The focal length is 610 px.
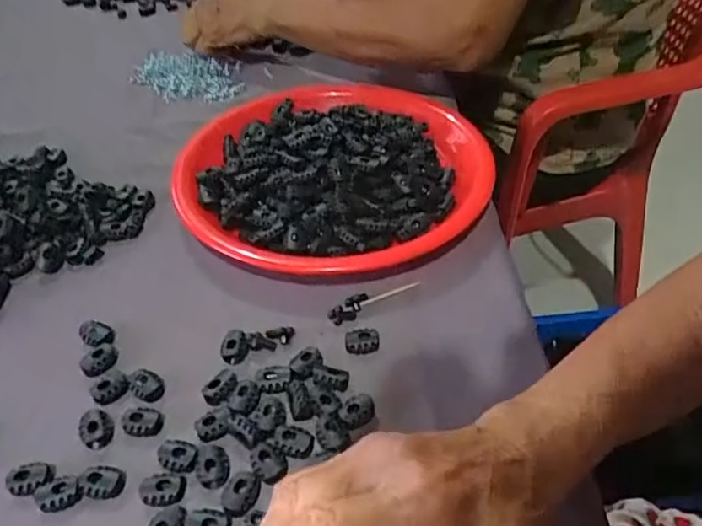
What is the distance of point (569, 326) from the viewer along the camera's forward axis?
2.317 feet

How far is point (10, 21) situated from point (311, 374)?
707 mm

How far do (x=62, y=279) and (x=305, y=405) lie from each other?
0.731 ft

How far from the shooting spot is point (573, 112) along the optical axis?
61.9 centimetres

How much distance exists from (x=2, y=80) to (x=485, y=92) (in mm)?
534

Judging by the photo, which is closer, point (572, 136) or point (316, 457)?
point (316, 457)

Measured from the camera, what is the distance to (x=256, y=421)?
349 mm

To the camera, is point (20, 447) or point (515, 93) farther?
point (515, 93)

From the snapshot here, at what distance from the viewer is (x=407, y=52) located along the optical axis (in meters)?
0.592

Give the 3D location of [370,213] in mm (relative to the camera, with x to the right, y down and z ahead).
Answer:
(15, -38, 462)

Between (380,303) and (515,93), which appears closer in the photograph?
(380,303)

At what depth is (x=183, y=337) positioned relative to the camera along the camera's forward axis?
15.99 inches

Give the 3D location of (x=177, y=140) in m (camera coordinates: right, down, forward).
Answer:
(-0.160, -0.113, 0.559)

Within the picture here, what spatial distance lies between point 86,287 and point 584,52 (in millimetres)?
531

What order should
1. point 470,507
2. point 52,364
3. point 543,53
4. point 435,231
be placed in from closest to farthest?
1. point 470,507
2. point 52,364
3. point 435,231
4. point 543,53

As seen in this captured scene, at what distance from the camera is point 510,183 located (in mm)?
702

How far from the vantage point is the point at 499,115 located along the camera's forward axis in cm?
69.9

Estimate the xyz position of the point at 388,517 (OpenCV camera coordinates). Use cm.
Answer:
(1.3, 8.9, 21.1)

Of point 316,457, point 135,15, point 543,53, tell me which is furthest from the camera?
point 135,15

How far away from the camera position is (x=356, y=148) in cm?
50.1

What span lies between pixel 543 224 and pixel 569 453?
1.861ft

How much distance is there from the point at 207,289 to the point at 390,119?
0.769 ft

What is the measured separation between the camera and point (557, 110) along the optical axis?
2.020ft
